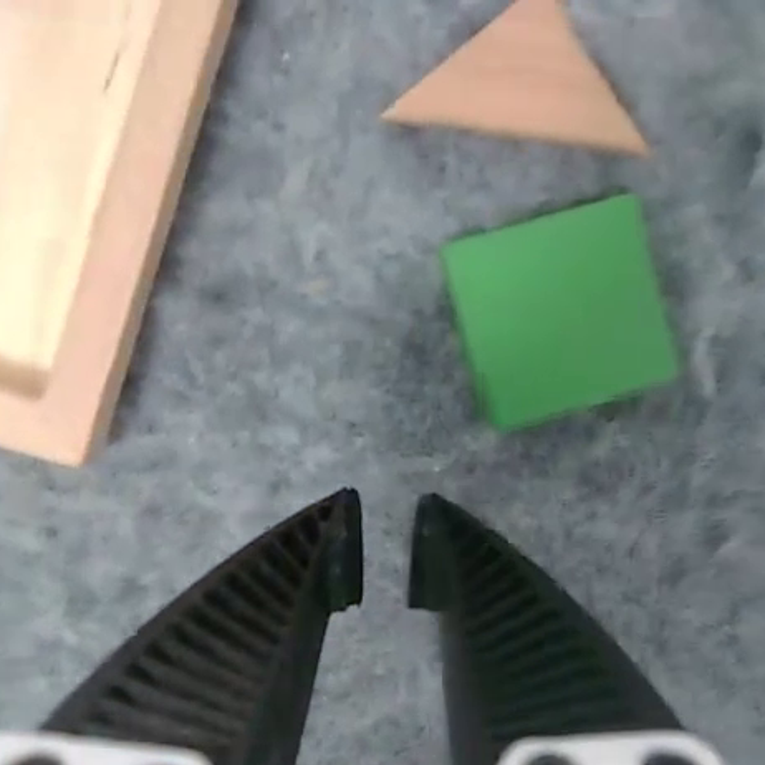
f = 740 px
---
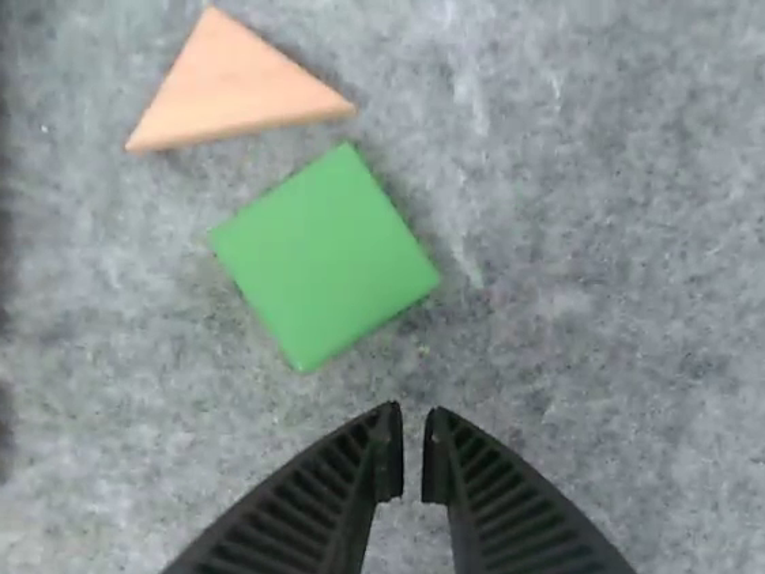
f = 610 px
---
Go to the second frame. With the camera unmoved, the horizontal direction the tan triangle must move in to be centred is right.
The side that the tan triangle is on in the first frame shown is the right.
